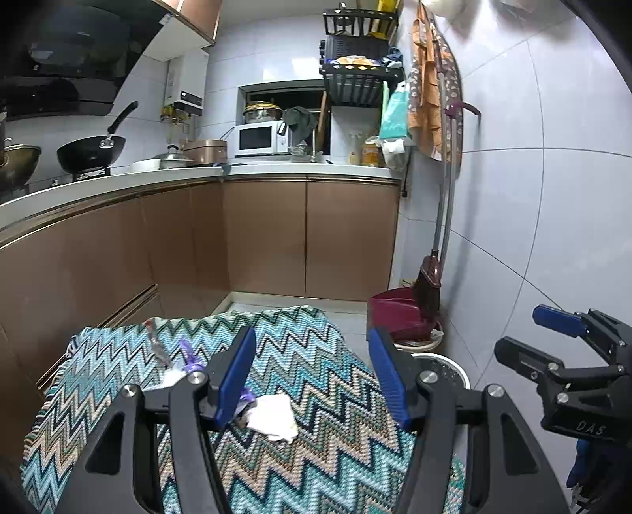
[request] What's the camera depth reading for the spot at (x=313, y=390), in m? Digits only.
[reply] 0.326
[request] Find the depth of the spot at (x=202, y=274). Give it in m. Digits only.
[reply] 1.042
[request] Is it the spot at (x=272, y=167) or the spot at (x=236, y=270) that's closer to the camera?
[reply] spot at (x=272, y=167)
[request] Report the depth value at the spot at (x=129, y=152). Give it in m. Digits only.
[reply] 0.970
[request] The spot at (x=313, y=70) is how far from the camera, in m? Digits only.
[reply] 1.333
